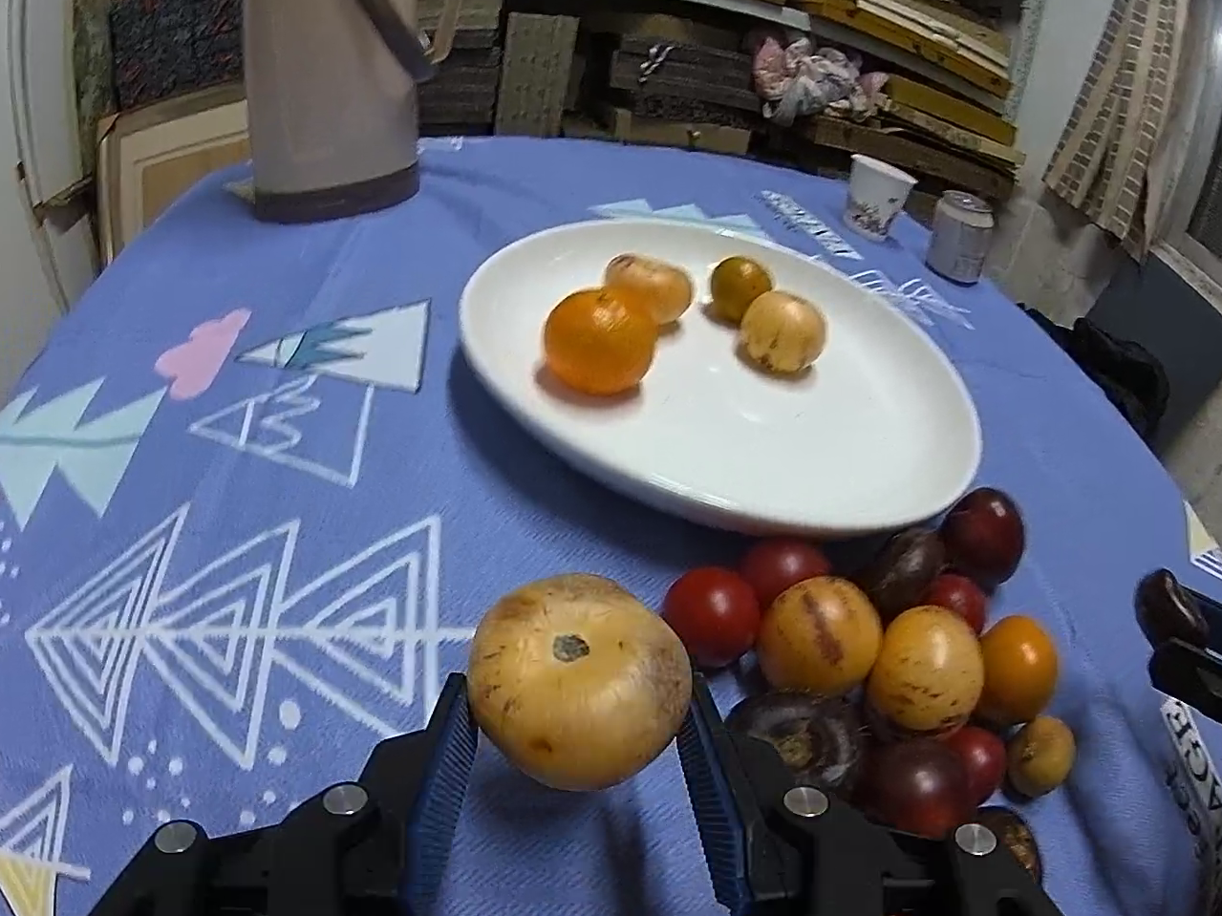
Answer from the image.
Q: How wide does the hand have to open to take the yellow fruit located at (581, 679)? No need to be exact.
A: 4 cm.
Q: Of the yellow fruit located at (581, 679) and the desk located at (194, 464), which has the smaller depth?
A: The yellow fruit.
Q: The yellow fruit located at (581, 679) from the desk located at (194, 464), distance? No need to be exact.
A: 21 cm.
